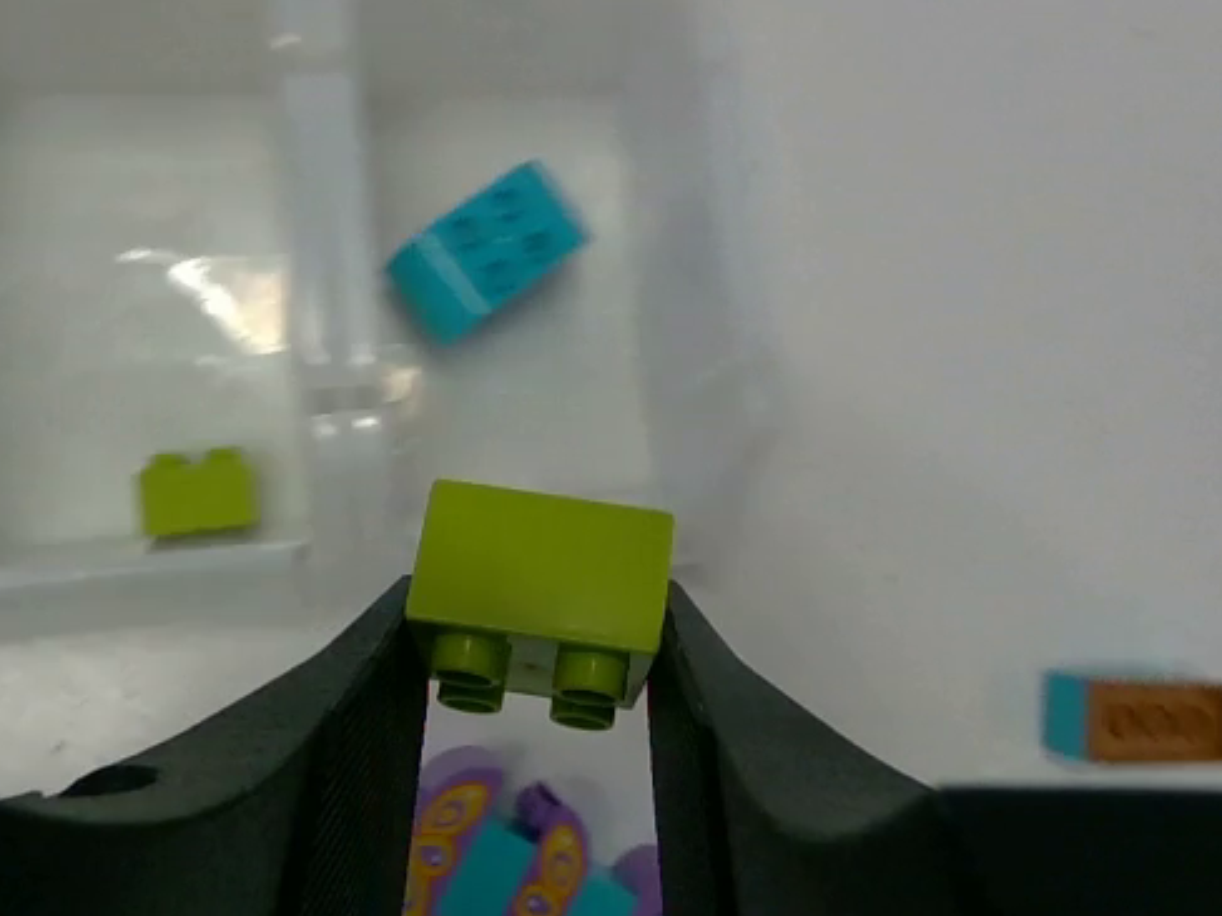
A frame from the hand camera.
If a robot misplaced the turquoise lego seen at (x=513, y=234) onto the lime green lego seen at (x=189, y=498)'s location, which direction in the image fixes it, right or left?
right

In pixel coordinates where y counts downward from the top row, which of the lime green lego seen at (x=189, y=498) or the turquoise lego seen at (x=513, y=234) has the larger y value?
the lime green lego

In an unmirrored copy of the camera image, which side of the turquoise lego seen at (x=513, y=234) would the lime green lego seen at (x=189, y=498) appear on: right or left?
left

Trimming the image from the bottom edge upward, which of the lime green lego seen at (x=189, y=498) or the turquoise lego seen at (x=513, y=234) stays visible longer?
the turquoise lego

